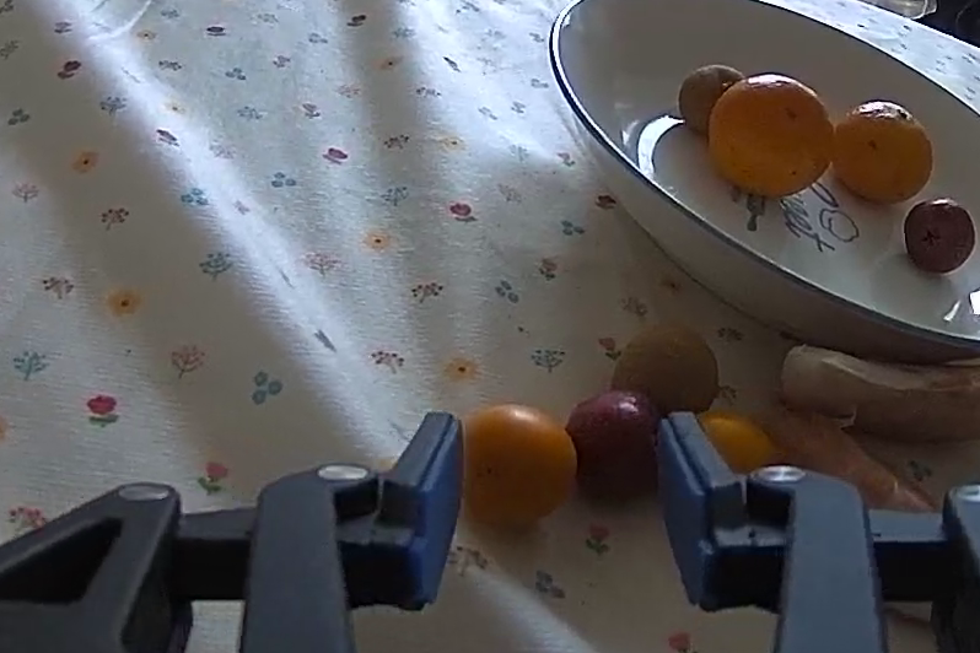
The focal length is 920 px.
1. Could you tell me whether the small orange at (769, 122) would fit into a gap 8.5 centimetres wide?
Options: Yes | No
Yes
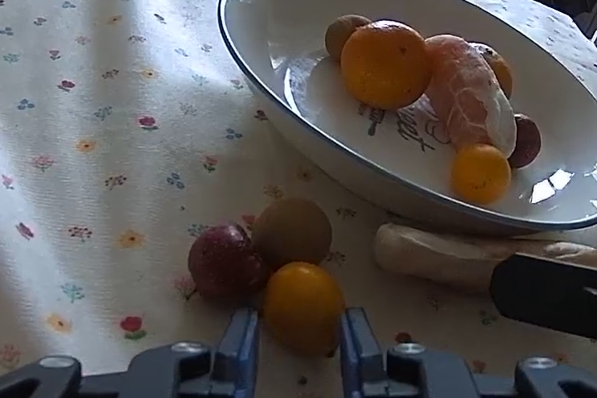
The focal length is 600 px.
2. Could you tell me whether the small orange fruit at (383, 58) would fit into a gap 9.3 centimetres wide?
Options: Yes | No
Yes
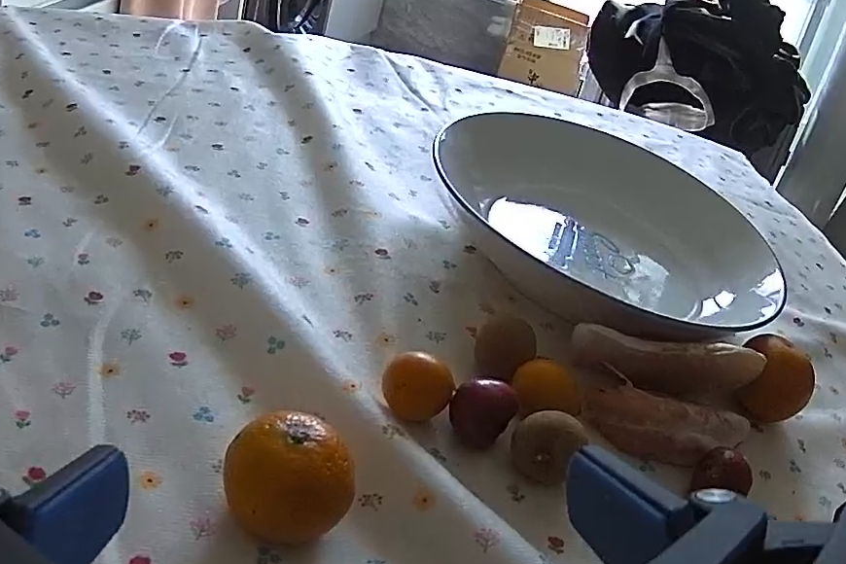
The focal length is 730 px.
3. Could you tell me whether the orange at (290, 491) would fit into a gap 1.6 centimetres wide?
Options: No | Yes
No
